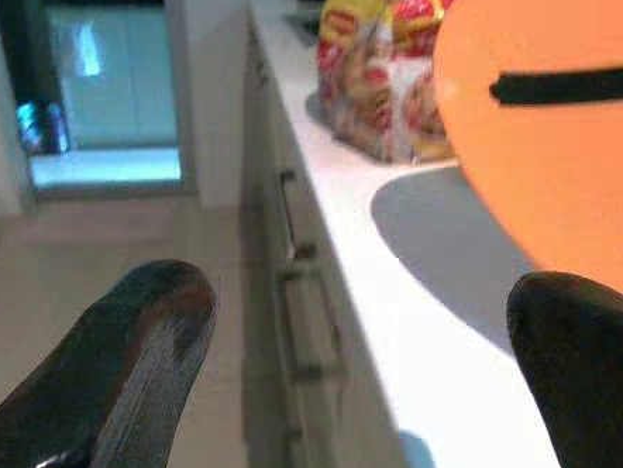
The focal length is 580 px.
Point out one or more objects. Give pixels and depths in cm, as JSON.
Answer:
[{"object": "yellow-and-red snack bag", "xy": [386, 54], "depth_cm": 37.9}]

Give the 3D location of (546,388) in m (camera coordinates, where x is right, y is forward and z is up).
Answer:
(0.037, 0.090, -0.024)

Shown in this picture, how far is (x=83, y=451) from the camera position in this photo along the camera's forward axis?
0.057m

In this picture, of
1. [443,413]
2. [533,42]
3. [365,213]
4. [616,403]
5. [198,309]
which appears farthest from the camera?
[365,213]

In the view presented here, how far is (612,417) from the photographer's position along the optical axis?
0.232ft

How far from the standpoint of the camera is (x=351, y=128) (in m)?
0.424

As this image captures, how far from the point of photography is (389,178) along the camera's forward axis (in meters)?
0.381

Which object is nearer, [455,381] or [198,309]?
[198,309]

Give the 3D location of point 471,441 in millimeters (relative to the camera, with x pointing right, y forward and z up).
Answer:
(48, 172, -63)

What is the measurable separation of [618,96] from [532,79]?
0.119 feet

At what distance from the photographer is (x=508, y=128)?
0.249 m

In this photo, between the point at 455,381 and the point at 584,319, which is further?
the point at 455,381

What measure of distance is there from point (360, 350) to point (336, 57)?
0.287m

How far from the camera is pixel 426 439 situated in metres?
0.174

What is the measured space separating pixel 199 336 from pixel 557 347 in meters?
0.057

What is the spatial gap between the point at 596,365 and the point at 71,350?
66 millimetres

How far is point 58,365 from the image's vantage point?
0.219 feet

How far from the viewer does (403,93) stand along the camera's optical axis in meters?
0.384
